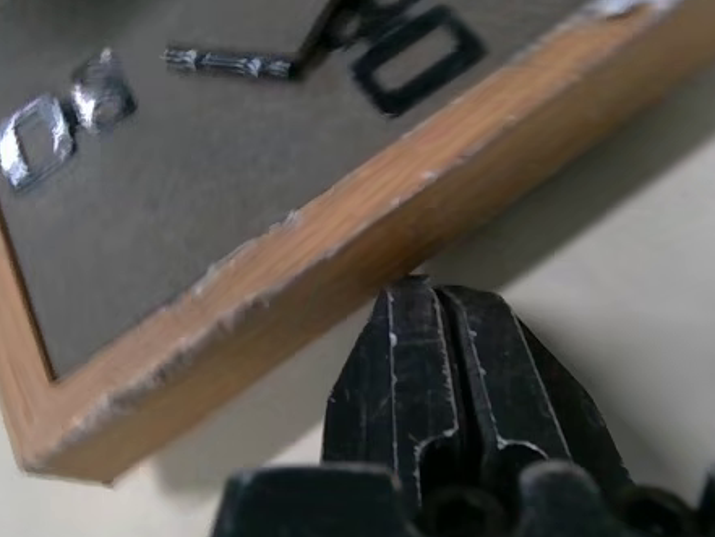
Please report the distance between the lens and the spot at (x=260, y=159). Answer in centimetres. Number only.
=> 12.1
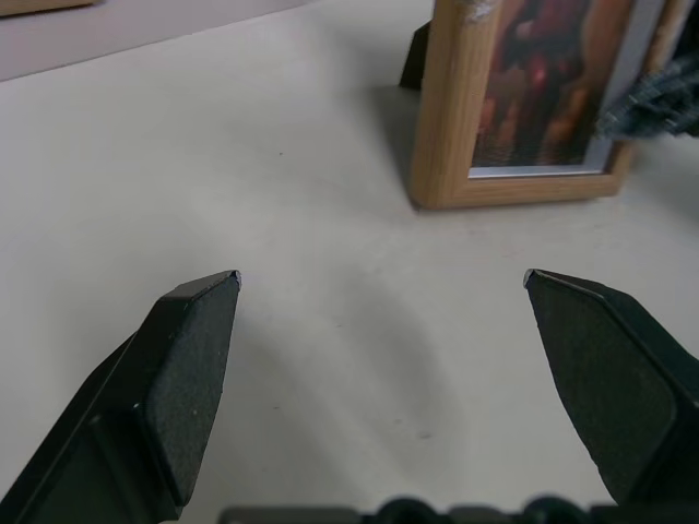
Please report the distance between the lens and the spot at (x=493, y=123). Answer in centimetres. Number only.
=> 17.9
